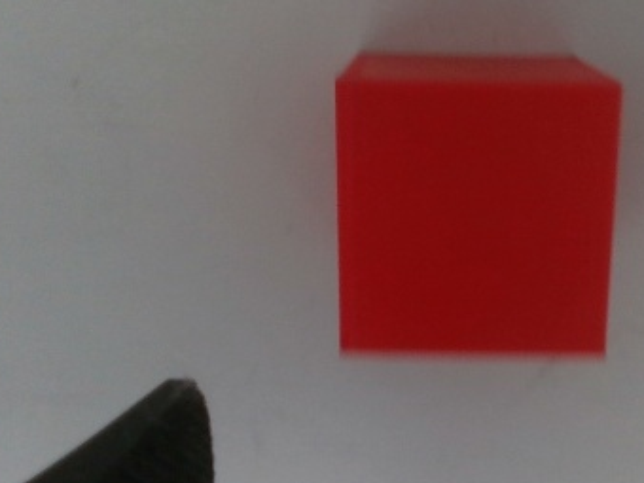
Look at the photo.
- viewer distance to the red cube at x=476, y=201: 146 mm
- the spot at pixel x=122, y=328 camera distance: 215 mm
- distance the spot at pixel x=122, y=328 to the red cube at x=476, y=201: 105 mm
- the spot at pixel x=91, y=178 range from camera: 205 mm
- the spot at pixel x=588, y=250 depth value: 148 mm
